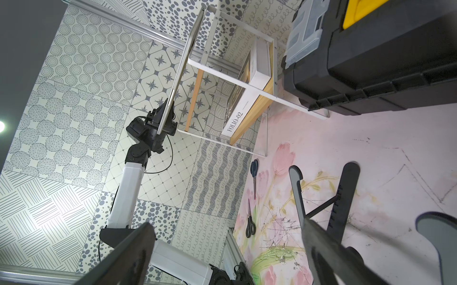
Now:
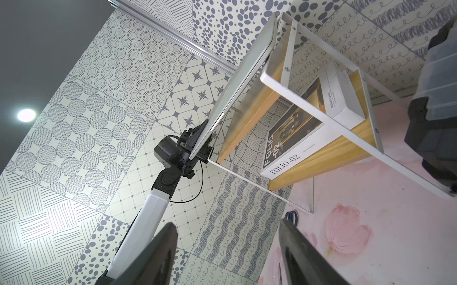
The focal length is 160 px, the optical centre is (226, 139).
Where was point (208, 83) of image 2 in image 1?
[172, 65]
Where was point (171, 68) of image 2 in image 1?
[135, 57]
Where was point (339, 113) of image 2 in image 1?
[254, 75]
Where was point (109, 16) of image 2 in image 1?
[64, 13]
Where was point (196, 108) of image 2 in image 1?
[164, 90]
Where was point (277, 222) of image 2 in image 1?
[247, 173]
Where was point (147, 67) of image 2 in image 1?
[113, 58]
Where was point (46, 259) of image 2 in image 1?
[61, 234]
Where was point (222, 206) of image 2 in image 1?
[201, 168]
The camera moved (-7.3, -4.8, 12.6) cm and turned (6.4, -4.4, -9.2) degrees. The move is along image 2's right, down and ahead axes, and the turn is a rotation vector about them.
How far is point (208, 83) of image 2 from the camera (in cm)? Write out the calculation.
Same point in image 1: (172, 65)
Lens distortion: small, but non-square pixels can throw off triangulation
Estimated depth ≈ 67.2 cm
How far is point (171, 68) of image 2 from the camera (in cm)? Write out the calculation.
Same point in image 1: (135, 57)
Lens distortion: small, but non-square pixels can throw off triangulation
Estimated depth ≈ 64.7 cm
